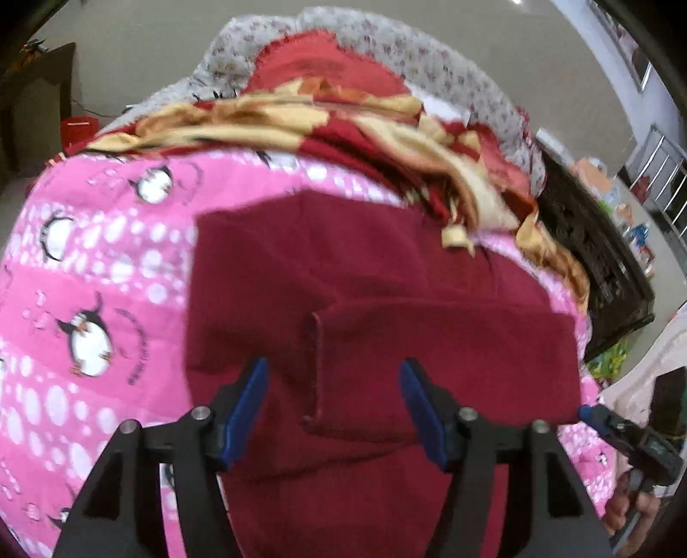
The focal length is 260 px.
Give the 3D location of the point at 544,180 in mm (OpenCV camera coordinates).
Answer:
(936, -497, 797)

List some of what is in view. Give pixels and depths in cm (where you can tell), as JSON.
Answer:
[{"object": "crumpled red-and-gold blanket", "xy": [343, 125], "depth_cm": 26.8}, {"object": "dark red garment", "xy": [386, 274], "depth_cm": 19.2}, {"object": "dark wooden cabinet", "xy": [601, 266]}, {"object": "pink penguin-print bedspread", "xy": [94, 274]}, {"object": "sleeve", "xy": [446, 365], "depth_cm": 17.9}]

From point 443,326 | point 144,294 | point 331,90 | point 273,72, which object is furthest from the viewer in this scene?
point 273,72

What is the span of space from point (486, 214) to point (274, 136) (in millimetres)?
247

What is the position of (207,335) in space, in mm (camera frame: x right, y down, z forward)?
(-67, 22, 130)

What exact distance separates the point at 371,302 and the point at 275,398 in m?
0.082

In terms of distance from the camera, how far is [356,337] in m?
0.158

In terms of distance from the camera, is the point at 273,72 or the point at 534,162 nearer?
the point at 273,72

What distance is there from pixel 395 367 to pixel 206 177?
205 mm

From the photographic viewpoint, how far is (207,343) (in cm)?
13.0

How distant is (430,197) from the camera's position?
0.832ft

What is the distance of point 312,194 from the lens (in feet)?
0.600

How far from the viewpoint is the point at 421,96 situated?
56.4cm

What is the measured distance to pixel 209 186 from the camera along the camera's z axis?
18.2 cm

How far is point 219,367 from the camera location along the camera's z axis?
133mm

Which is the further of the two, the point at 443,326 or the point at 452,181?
the point at 452,181

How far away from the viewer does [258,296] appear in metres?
0.138

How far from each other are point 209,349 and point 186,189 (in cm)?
13.0
